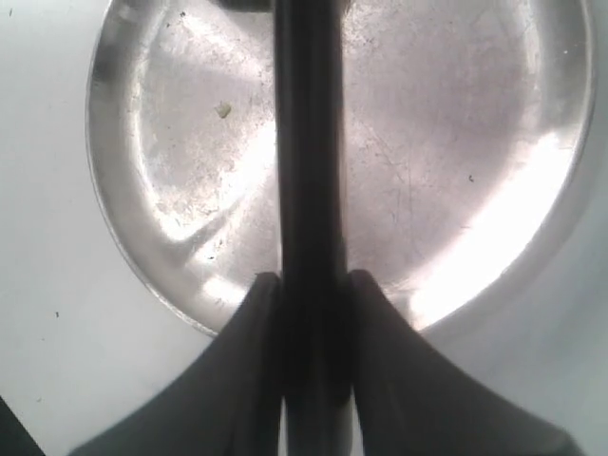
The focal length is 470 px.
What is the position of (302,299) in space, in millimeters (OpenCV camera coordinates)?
(0, 22, 109)

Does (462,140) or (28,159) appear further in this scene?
(28,159)

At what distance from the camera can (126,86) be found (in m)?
0.29

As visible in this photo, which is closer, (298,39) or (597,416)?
(298,39)

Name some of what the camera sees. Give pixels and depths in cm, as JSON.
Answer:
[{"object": "black knife", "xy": [309, 142], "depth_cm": 10.8}, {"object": "steel plate", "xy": [457, 142], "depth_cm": 22.1}]

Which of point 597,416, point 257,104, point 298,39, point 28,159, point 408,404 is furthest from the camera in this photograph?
point 28,159

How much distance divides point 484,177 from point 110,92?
0.22 meters

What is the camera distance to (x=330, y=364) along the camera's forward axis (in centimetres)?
10.9

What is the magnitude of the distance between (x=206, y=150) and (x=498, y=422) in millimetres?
227

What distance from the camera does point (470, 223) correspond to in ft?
0.71

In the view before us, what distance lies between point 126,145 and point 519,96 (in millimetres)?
217

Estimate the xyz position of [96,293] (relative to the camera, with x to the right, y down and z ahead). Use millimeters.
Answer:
(-130, 54, 296)

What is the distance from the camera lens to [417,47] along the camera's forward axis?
233 mm

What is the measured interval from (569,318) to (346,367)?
142 mm

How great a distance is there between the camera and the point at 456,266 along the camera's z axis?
0.22 m

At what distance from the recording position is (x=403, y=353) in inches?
3.22

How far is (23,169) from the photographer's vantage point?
33.1 centimetres

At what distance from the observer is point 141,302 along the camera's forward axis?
0.28m
